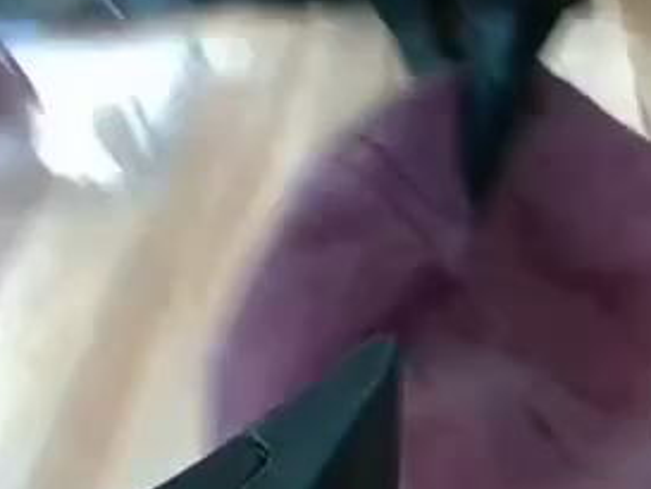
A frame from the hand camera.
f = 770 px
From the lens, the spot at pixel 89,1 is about 0.579 m away.
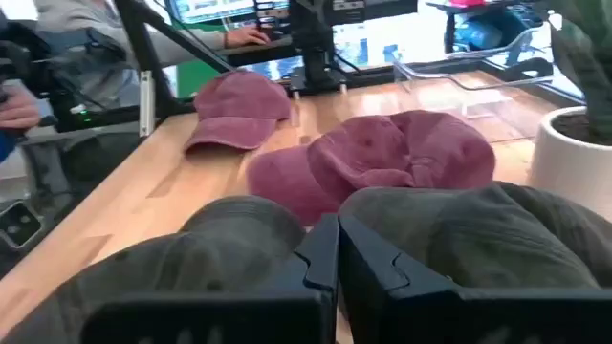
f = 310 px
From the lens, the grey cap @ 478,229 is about 0.183 m away.
